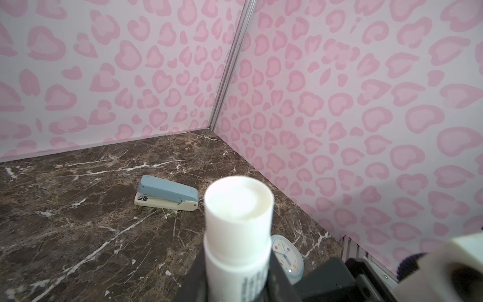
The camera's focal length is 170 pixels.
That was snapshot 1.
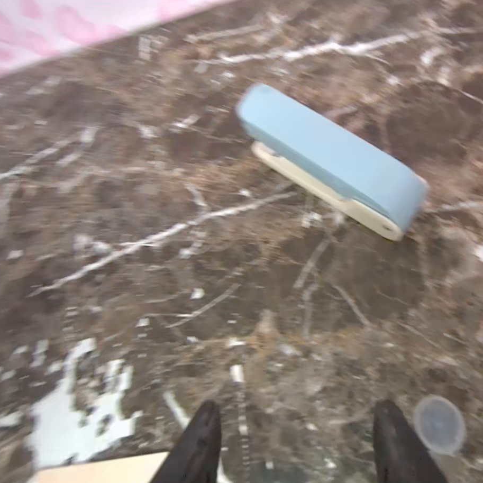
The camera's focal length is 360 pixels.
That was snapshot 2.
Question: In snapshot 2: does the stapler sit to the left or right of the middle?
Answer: right

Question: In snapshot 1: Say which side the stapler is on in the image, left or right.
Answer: left

